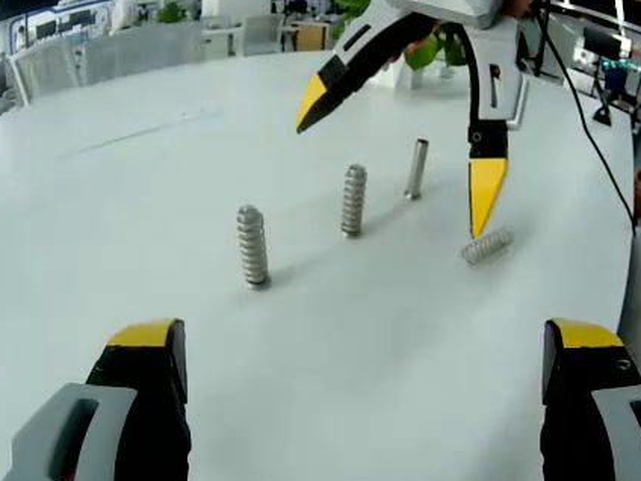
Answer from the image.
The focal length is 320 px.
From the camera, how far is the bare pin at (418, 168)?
11.0 inches
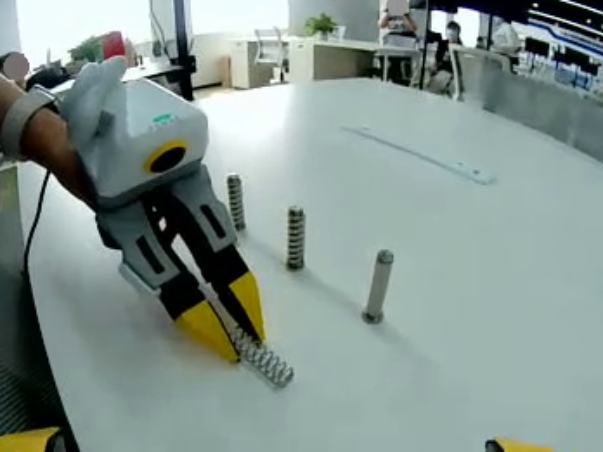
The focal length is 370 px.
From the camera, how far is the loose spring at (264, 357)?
8.9 inches
